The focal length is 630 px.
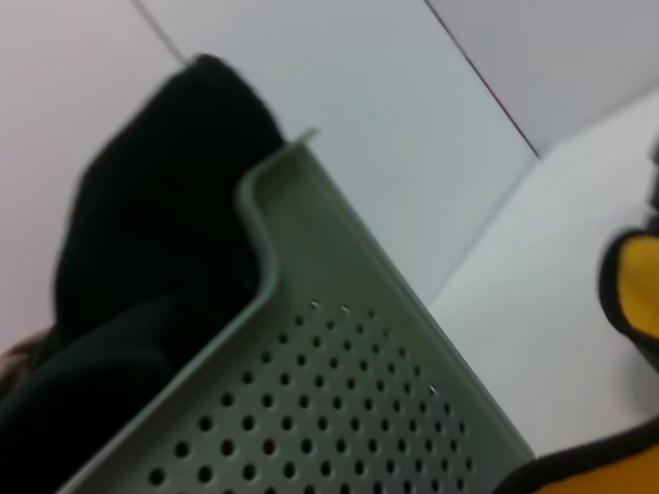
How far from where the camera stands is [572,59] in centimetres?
74.7

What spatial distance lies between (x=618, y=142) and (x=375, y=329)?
0.529 metres

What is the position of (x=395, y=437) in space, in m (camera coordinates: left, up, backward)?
(-0.024, -0.068, -0.227)

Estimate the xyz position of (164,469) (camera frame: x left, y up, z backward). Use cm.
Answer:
(4.5, -6.1, -17.4)

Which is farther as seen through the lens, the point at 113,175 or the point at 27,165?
the point at 27,165

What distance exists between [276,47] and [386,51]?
0.148 metres

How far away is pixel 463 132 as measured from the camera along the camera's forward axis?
741 mm

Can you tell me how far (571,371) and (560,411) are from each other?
0.037 metres

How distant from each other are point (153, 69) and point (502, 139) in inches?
16.98

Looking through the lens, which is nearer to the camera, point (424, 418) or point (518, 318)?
point (424, 418)

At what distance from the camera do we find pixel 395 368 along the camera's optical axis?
9.35 inches

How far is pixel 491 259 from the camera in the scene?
2.139 feet

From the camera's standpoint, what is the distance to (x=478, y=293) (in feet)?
2.036

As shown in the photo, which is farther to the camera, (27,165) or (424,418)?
(27,165)

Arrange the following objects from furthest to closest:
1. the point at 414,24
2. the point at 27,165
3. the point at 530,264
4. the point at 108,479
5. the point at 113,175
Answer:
1. the point at 414,24
2. the point at 530,264
3. the point at 27,165
4. the point at 113,175
5. the point at 108,479

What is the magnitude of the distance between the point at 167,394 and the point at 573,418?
0.992 feet

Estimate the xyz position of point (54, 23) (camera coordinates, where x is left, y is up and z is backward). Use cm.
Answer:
(21.4, 17.5, -49.6)

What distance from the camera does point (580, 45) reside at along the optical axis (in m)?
0.735

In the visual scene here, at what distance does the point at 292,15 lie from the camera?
65.1 centimetres

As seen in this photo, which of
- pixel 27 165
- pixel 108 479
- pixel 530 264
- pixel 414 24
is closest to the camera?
pixel 108 479

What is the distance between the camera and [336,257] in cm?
23.6

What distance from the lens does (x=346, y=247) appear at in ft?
0.792

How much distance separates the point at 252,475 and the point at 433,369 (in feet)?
0.289
